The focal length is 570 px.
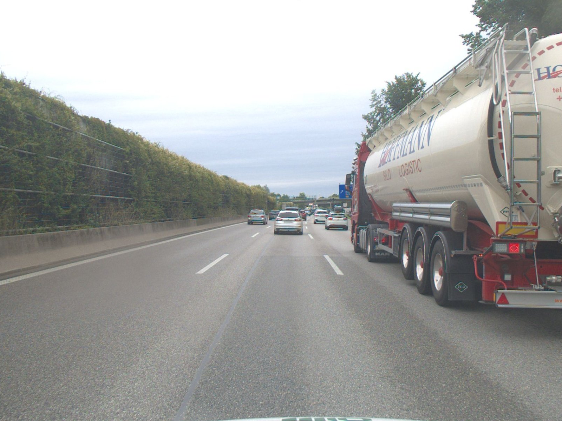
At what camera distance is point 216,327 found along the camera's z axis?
24.6 feet

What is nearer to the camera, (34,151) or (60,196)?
(34,151)

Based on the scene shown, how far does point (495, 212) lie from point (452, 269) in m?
1.07

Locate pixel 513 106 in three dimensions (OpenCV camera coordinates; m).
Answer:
(2.66, -1.13, 6.40)

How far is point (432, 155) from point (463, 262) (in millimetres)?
2514

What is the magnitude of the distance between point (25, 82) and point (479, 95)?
518 inches

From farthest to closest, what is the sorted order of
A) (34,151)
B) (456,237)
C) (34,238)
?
(34,151) → (34,238) → (456,237)

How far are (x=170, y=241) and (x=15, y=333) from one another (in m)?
19.4

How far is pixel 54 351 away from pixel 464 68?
264 inches

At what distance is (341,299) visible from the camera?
977cm

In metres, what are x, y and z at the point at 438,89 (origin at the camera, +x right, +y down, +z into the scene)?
(2.78, -2.03, 9.92)

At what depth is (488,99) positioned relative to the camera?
7344 millimetres

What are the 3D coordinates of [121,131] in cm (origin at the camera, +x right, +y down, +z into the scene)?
(-703, -335, 2525)

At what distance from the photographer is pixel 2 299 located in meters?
9.54

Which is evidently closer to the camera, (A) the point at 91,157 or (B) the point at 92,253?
(B) the point at 92,253

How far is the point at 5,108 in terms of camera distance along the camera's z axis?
13840 mm

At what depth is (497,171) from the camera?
7.02m

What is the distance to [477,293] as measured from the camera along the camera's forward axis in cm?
787

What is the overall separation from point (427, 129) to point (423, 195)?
135cm

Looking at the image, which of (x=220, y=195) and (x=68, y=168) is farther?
(x=220, y=195)

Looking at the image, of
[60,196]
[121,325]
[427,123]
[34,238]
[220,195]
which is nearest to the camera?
[121,325]

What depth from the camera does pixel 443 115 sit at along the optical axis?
11.1m

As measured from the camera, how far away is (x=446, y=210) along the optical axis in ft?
29.8
